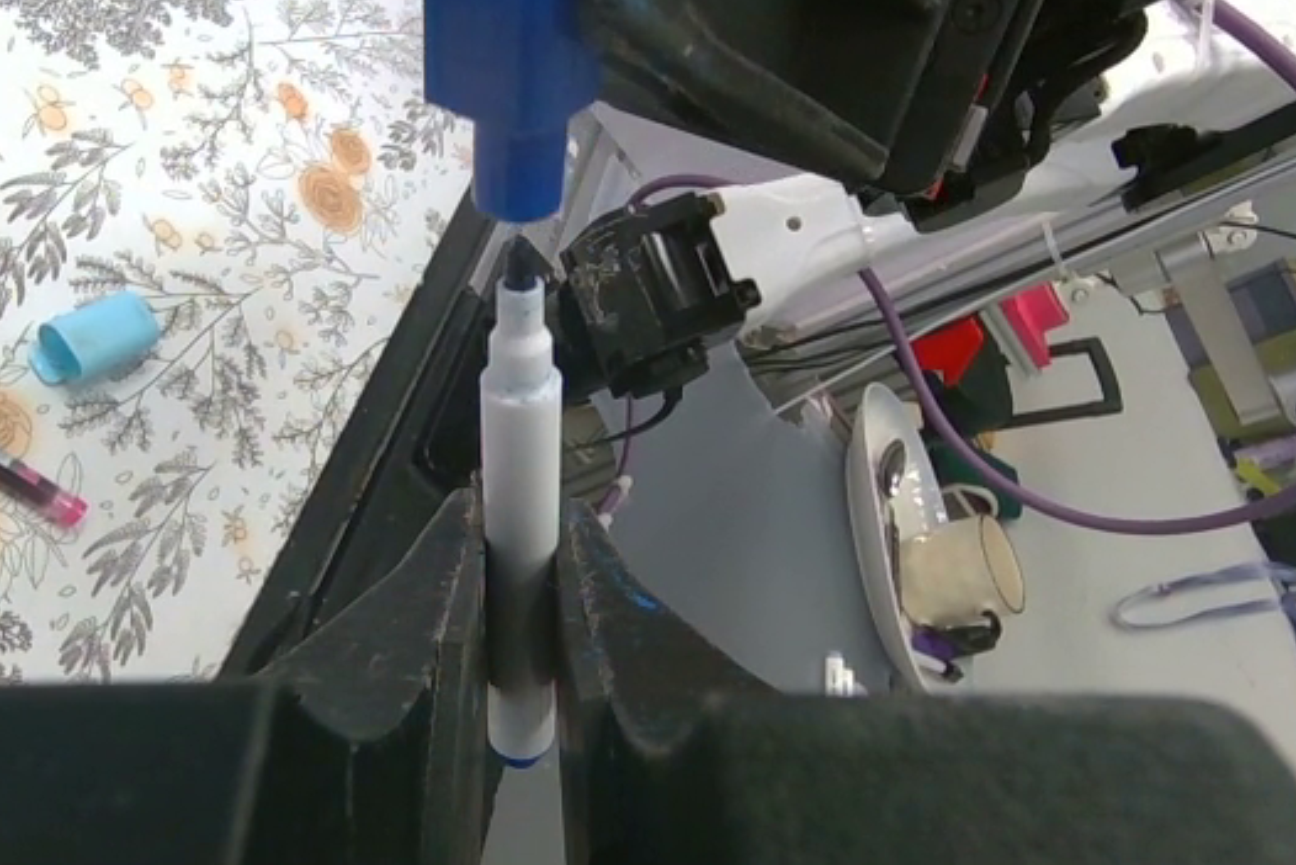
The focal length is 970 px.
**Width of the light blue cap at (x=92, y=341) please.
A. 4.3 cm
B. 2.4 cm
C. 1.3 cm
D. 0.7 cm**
B. 2.4 cm

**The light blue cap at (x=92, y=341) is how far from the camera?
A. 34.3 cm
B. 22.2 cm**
A. 34.3 cm

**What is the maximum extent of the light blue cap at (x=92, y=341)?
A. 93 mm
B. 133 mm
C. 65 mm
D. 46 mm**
D. 46 mm

